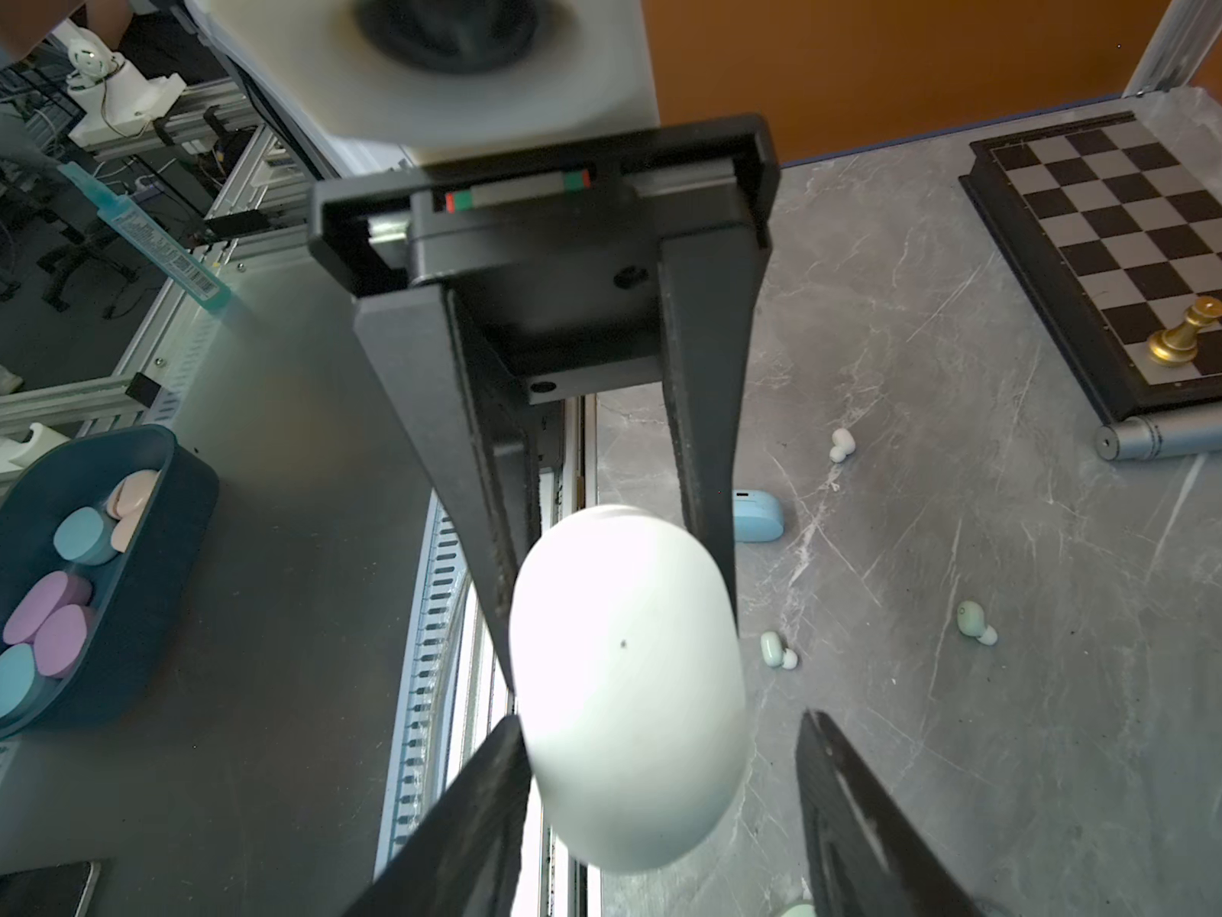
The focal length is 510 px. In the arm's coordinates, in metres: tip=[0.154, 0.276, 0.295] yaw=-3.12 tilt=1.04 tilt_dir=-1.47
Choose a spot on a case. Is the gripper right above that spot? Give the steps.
Case: at (630, 682)
Spot straight below the gripper: (659, 737)
Offset right in the picture ≈ -0.001 m
Offset up in the picture ≈ 0.005 m
Picture right, in the arm's axes = (cos(yaw), sin(yaw)) = (cos(-3.12), sin(-3.12)) = (-1.000, -0.022)
Picture up, in the arm's axes = (-sin(yaw), cos(yaw)) = (0.022, -1.000)
Move = offset right × picture right + offset up × picture up = -0.001 × (-1.000, -0.022) + 0.005 × (0.022, -1.000) = (0.001, -0.005) m
New position = tip + move = (0.154, 0.276) + (0.001, -0.005) = (0.155, 0.271) m
Distance to move = √(0.001² + (-0.005)²) = 0.005 m
Lined up (within 0.02 m)? 0.005 < 0.02, so yes
